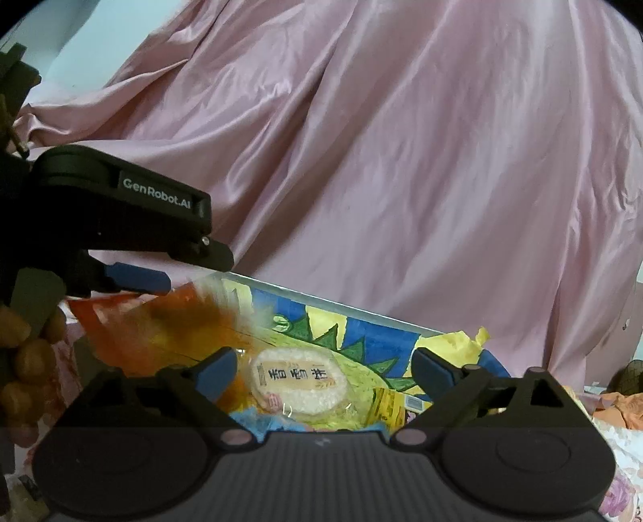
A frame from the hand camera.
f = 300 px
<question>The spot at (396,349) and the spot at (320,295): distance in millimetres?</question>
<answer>approx. 150 mm</answer>
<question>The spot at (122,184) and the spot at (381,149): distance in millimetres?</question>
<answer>approx. 440 mm</answer>
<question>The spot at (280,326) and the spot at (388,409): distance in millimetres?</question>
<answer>approx. 174 mm</answer>
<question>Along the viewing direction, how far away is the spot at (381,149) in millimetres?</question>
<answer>approx. 447 mm</answer>
